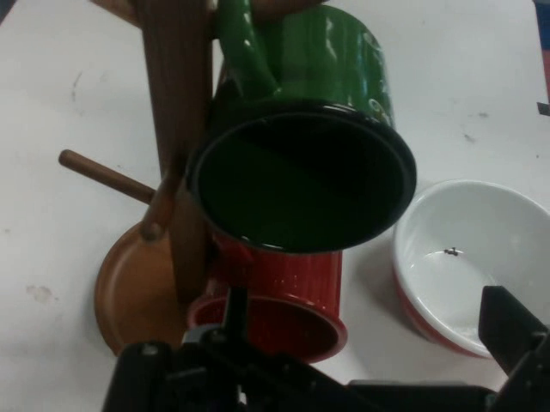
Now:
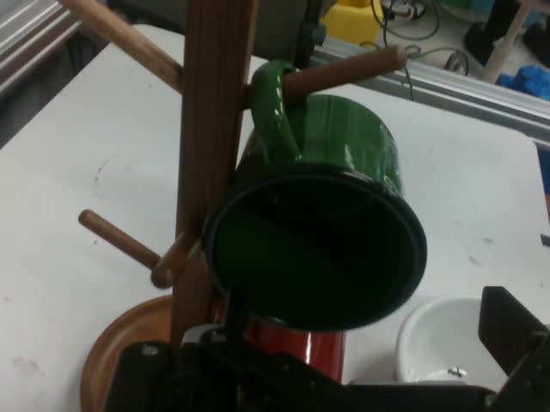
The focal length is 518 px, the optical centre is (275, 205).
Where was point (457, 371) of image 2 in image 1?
[453, 250]
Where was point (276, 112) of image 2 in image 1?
[246, 42]
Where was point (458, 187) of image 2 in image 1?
[452, 61]
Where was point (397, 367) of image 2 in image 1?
[394, 262]
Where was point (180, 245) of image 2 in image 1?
[165, 189]
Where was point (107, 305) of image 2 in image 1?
[108, 226]
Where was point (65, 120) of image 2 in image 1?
[29, 31]
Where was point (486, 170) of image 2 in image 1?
[481, 38]
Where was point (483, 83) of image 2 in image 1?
out of view
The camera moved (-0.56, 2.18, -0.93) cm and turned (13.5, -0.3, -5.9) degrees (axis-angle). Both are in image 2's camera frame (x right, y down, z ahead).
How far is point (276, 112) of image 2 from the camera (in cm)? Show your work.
Match in image 1: (246, 42)
Lens distortion: small
Without the rotation = (246, 42) rotated by (-13.5, 0.3, 5.9) degrees = (260, 167)
Parallax in y = 167 - 112 = 55 px
Pixels from centre = 167 - 205 = -38 px
Depth = (focal length * move down - pixels from centre * move ahead) / parallax = (518 * 2.18 - (-38) * (-0.93)) / 55 = (1129.24 - 35.34) / 55 = 1093.9 / 55 = 19.9 cm
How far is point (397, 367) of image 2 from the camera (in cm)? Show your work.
Match in image 1: (394, 262)
Lens distortion: small
Without the rotation = (394, 262) rotated by (-13.5, 0.3, 5.9) degrees = (391, 404)
Parallax in y = 404 - 367 = 37 px
Pixels from centre = 404 - 205 = 199 px
Depth = (focal length * move down - pixels from centre * move ahead) / parallax = (518 * 2.18 - 199 * (-0.93)) / 37 = (1129.24 - (-185.07)) / 37 = 1314.31 / 37 = 35.5 cm
